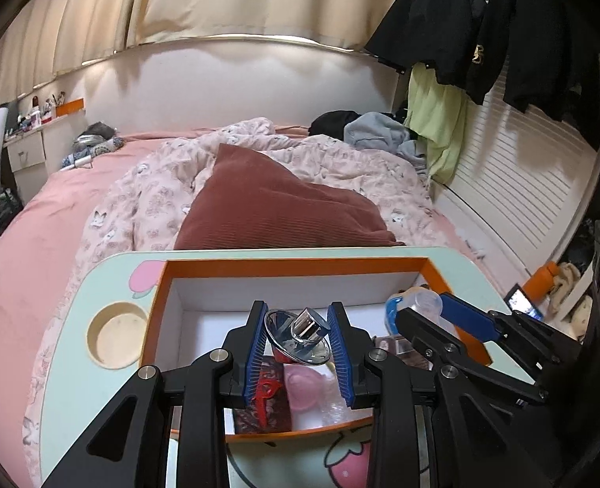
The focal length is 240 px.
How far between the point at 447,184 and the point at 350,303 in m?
0.923

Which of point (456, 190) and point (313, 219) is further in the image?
point (456, 190)

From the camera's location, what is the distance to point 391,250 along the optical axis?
1.122 ft

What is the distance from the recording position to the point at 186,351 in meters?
0.177

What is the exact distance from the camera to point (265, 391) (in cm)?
13.2

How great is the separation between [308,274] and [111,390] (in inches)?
8.13

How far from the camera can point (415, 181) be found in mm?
943

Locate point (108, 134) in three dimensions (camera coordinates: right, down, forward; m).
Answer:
(-1.067, -0.621, 0.934)

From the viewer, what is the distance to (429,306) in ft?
0.491

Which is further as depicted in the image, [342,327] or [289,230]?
[289,230]

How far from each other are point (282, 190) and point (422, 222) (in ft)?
1.702

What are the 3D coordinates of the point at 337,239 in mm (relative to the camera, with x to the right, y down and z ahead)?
(50, -6, 322)

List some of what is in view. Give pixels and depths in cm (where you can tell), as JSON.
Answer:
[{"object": "chrome knob", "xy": [299, 334], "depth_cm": 10.6}, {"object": "bed", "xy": [41, 228]}, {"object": "mint counter", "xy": [80, 299]}, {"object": "maroon pillow", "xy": [281, 204], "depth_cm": 32.3}, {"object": "orange box", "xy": [297, 265], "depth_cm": 19.8}]

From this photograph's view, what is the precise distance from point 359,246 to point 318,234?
65 mm

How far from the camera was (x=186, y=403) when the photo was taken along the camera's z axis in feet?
0.165

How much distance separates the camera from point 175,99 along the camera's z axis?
100.8cm

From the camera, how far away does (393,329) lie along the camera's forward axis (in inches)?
8.36
